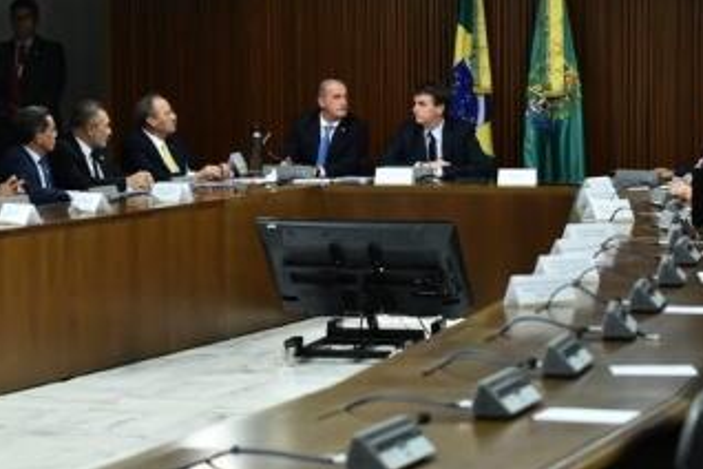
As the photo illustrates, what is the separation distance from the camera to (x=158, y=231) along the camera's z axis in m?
10.8

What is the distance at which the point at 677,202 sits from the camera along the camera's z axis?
10790 millimetres

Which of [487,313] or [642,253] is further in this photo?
[642,253]

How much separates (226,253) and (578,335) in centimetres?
573

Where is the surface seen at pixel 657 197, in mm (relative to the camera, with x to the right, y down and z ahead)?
(1525, -182, 11251)

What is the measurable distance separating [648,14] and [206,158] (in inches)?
124

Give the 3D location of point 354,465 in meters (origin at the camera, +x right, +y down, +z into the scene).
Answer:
(0.01, 0.41, 3.98)

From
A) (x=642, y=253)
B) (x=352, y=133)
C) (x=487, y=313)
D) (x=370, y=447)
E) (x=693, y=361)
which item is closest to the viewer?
(x=370, y=447)

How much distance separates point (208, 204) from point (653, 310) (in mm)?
5089

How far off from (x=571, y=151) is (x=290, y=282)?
16.8ft

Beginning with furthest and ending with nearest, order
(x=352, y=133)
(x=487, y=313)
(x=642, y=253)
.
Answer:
1. (x=352, y=133)
2. (x=642, y=253)
3. (x=487, y=313)

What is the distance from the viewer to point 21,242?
967cm

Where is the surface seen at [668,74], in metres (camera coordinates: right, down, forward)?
(2.08, -1.05, 14.82)

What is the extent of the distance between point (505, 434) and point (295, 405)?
0.56 m

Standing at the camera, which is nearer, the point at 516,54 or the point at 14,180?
the point at 14,180

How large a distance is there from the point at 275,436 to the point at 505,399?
527 millimetres

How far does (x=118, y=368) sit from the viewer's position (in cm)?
1050

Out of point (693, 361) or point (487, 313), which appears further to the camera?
point (487, 313)

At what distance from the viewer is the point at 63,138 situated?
39.7 ft

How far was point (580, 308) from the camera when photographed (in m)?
6.62

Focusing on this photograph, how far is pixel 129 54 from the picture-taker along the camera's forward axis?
1562 centimetres

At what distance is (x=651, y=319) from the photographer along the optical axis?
250 inches

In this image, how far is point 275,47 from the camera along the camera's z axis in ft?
50.2
